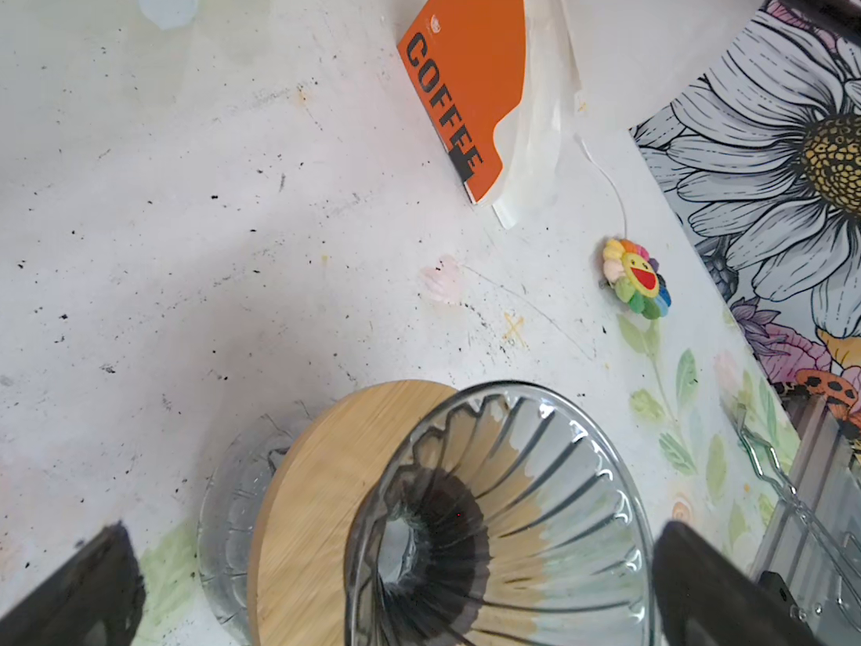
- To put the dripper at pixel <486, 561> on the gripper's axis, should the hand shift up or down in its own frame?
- down
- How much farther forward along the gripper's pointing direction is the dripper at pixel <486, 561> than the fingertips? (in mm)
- about 69 millimetres
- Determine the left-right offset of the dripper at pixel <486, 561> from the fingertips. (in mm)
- right 35 millimetres
